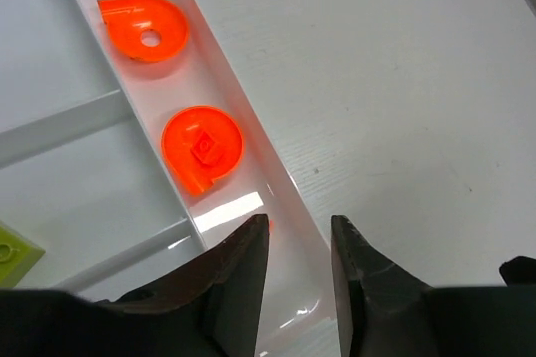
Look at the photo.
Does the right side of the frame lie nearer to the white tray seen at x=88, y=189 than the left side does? No.
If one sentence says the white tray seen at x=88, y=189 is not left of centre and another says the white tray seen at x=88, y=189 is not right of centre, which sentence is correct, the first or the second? The second.
